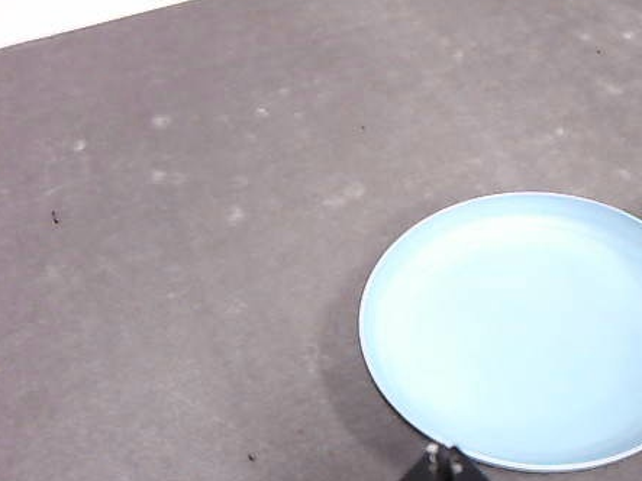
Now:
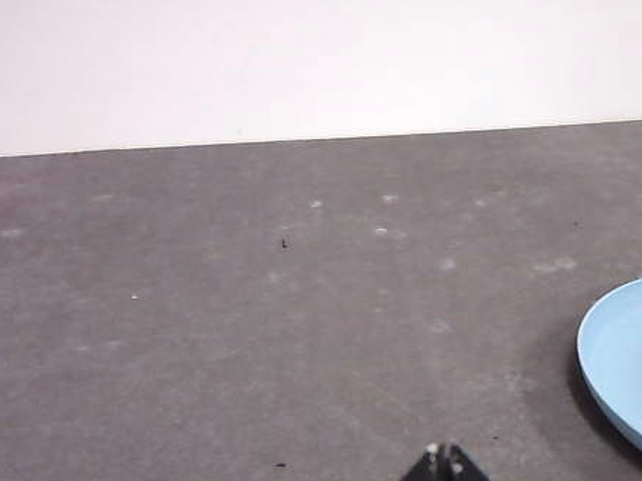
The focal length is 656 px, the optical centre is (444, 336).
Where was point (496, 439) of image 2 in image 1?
[300, 433]
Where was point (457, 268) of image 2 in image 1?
[246, 218]
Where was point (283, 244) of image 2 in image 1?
[54, 218]
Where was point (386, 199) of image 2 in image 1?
[157, 123]
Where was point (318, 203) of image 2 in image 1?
[81, 144]
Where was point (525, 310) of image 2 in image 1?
[318, 265]
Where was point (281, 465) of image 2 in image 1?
out of view
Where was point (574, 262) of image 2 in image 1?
[363, 188]
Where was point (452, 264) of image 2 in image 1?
[241, 213]
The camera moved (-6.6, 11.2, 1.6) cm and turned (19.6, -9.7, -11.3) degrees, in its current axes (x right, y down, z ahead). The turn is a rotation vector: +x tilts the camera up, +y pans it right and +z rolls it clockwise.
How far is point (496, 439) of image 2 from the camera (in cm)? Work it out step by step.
Same point in image 1: (300, 433)
Lens distortion: small
Corrected for the turn = (300, 433) rotated by (-19.6, 9.7, 11.3) degrees = (363, 654)
Shift in y = 654 - 439 = 215 px
Pixels from centre = 654 - 336 = 318 px
Depth = (focal length · move down - pixels from centre · move ahead) / shift = (656 · 11.2 - 318 · 1.6) / 215 = (7347.2 - 508.8) / 215 = 6838.4 / 215 = 31.8 cm
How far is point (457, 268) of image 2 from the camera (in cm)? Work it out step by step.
Same point in image 1: (246, 218)
Lens distortion: small
Corrected for the turn = (246, 218) rotated by (-19.6, 9.7, 11.3) degrees = (368, 419)
Shift in y = 419 - 268 = 151 px
Pixels from centre = 419 - 336 = 83 px
Depth = (focal length · move down - pixels from centre · move ahead) / shift = (656 · 11.2 - 83 · 1.6) / 151 = (7347.2 - 132.8) / 151 = 7214.4 / 151 = 47.8 cm
